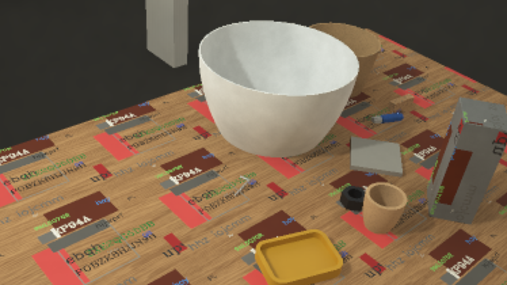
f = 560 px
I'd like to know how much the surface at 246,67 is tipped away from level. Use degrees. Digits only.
73
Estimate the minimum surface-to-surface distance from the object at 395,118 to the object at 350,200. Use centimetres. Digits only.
19.6
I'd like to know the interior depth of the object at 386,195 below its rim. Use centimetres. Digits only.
4.8
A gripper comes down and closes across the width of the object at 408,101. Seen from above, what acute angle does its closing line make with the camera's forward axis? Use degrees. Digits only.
38
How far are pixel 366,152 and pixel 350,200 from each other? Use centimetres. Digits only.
13.3
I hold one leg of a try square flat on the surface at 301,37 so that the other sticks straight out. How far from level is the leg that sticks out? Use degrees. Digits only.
5
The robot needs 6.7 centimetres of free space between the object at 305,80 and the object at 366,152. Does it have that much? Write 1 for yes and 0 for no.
0
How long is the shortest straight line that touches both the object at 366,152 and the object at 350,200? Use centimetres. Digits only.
6.0
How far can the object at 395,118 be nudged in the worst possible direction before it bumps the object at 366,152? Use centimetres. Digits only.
5.6
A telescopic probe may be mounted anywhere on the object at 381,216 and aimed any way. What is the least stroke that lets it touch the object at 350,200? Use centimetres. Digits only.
0.8
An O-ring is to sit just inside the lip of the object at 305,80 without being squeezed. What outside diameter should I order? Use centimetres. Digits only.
23.2
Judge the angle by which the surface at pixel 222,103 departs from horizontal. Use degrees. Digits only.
79
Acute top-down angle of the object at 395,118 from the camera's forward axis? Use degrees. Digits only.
67
